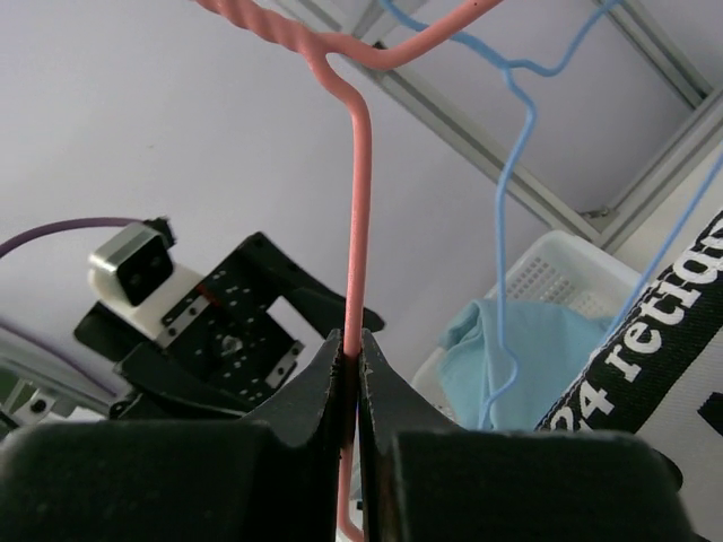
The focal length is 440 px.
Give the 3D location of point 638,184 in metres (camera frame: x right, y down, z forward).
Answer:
(0.411, -0.134, 0.649)

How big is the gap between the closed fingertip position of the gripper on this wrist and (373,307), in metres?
0.637

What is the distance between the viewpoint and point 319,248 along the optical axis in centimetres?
73.4

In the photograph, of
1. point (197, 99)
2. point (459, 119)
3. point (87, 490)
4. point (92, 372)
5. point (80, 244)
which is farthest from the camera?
point (92, 372)

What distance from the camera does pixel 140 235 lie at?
0.929ft

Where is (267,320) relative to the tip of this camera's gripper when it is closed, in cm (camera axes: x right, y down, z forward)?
(-6.7, 1.4, 18.5)

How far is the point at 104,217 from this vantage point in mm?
684

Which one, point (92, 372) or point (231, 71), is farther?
point (92, 372)

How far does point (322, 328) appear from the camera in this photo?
0.334 m

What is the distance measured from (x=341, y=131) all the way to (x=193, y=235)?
0.941ft

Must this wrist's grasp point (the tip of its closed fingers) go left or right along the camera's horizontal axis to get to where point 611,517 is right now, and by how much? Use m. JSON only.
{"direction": "right", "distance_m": 0.020}

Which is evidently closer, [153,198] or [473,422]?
[473,422]

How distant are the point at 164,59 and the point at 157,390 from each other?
0.530 metres

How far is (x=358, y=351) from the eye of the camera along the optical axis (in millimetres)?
120

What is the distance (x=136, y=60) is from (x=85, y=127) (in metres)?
0.124

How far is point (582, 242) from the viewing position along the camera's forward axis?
1.909 feet

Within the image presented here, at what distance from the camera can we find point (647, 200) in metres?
0.642

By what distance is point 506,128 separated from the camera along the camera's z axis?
0.700 metres

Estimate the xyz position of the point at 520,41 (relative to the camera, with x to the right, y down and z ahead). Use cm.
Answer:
(23.6, -34.8, 65.2)

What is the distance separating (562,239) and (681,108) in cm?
34.4

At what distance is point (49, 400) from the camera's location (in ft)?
2.480

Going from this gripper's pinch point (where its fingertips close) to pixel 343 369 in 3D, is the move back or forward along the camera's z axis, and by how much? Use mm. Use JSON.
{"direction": "back", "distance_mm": 44}

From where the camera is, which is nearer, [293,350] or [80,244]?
[293,350]

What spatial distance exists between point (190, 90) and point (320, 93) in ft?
0.606

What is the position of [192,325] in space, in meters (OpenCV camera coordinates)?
(-0.117, 0.035, 0.307)

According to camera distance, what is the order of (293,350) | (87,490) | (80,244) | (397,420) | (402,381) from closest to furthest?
(87,490)
(397,420)
(402,381)
(293,350)
(80,244)

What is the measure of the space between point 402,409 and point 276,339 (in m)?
0.266
